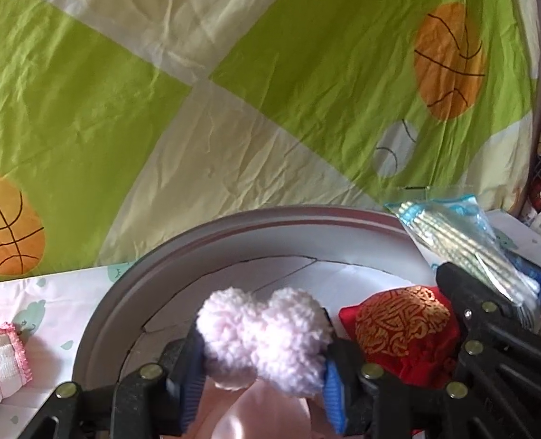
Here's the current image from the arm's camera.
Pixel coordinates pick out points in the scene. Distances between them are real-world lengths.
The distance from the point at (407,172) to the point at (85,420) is 370 mm.
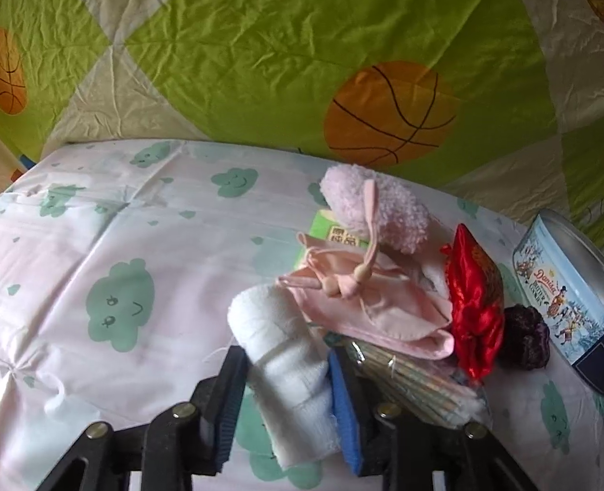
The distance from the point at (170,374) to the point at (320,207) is 202 mm.
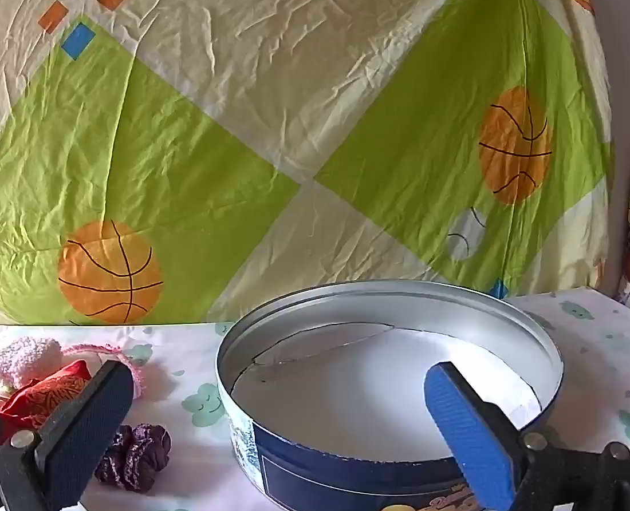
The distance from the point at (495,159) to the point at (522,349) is 256 mm.
